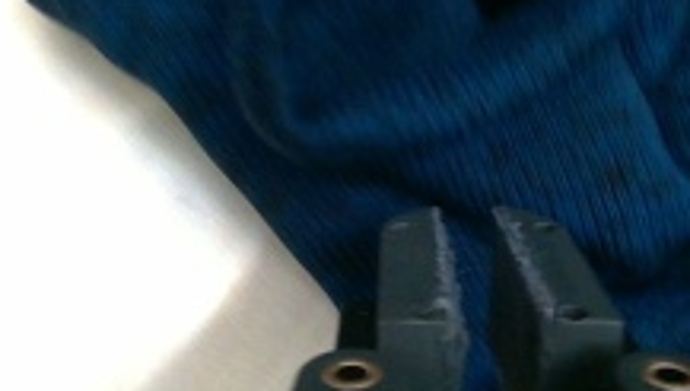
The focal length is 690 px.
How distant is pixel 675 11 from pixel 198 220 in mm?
109

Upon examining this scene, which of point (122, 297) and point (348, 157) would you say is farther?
point (122, 297)

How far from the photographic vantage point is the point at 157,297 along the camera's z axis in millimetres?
129

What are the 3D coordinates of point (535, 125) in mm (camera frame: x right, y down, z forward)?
(33, -12, 116)

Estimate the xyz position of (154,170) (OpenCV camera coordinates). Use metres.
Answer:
(-0.036, -0.005, 0.136)

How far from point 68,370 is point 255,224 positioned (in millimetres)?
41

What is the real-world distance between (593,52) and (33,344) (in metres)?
0.112

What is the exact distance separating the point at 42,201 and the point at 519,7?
0.096m

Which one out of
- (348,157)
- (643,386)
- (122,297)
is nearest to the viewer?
(643,386)

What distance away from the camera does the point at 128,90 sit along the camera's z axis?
0.140 metres

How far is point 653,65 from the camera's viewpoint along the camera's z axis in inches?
5.53

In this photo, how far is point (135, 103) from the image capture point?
139mm

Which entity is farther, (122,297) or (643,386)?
(122,297)

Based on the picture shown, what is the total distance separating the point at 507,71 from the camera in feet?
0.371

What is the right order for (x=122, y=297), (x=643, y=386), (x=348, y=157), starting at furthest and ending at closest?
(x=122, y=297)
(x=348, y=157)
(x=643, y=386)

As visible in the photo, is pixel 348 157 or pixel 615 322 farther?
pixel 348 157

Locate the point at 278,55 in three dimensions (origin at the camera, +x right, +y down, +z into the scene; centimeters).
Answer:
(-1.0, -2.1, 10.8)

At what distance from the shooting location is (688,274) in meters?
0.128

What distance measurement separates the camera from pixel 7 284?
12.8 cm

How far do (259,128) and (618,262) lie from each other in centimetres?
6.8

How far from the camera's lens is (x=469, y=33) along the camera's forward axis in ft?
0.396

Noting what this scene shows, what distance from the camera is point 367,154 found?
0.353 ft

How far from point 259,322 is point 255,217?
19 mm
